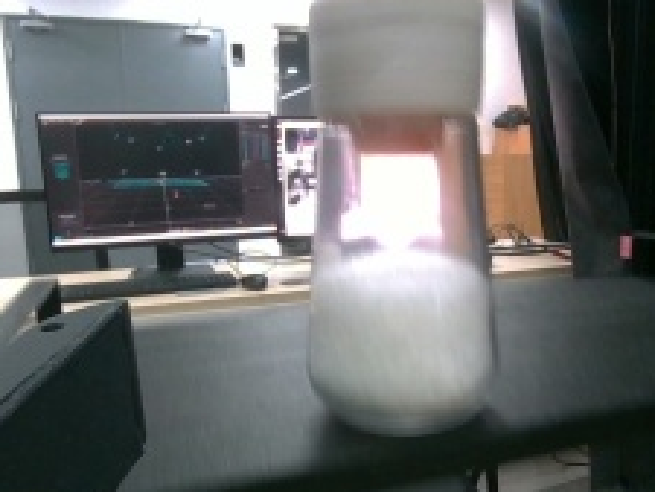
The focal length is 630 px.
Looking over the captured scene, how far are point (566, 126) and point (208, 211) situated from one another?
96.3cm

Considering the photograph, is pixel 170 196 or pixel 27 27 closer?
pixel 170 196

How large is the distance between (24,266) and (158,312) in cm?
85.8

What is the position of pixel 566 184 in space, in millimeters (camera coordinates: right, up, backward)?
(582, 149, -1507)

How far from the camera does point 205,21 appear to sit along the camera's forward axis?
3.283 metres

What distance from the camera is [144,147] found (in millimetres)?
1720

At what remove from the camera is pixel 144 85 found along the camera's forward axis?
3.122 m

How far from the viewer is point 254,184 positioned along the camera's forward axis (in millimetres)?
1819

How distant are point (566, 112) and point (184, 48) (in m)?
2.185

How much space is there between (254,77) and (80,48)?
81.0 centimetres

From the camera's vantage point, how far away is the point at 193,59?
3.174 metres

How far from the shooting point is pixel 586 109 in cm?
146.0

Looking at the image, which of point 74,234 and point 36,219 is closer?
point 74,234

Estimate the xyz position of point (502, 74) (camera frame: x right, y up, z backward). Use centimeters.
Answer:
(101.1, 99.0, -363.2)

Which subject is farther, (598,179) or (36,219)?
(36,219)

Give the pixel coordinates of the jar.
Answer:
(397, 216)

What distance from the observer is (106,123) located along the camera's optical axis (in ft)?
5.540

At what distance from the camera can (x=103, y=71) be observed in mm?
3085
